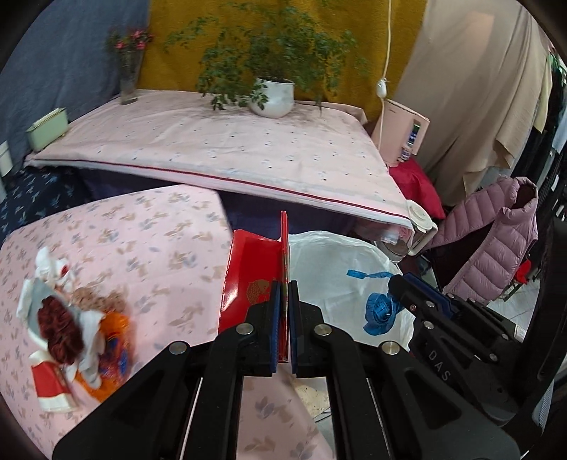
Which has more distance from the camera: the red paper envelope at pixel (x=248, y=279) or the tape at pixel (x=379, y=311)?
A. the red paper envelope
B. the tape
B. the tape
closest to cam between the surface at (x=324, y=366) and the surface at (x=135, y=345)?
A. the surface at (x=135, y=345)
B. the surface at (x=324, y=366)
B. the surface at (x=324, y=366)
the bin liner at pixel (x=330, y=262) further from lens than the surface at (x=417, y=394)
A. No
B. Yes
B. Yes
I'm wondering how far the red paper envelope at pixel (x=248, y=279) is from the tape at pixel (x=379, y=311).
A. 10 cm
B. 23 cm
A. 10 cm
What distance is the pink floral table at pixel (x=142, y=226) from the camera at?
A. 240 cm
B. 123 cm
C. 63 cm
D. 33 cm
D. 33 cm
If I'm looking through this camera, how far away is the surface at (x=241, y=101)?
A. 13 cm
B. 29 cm
C. 63 cm
C. 63 cm
Is the camera closer to the surface at (x=446, y=189) than to the surface at (x=191, y=199)?
A. Yes
B. No
B. No
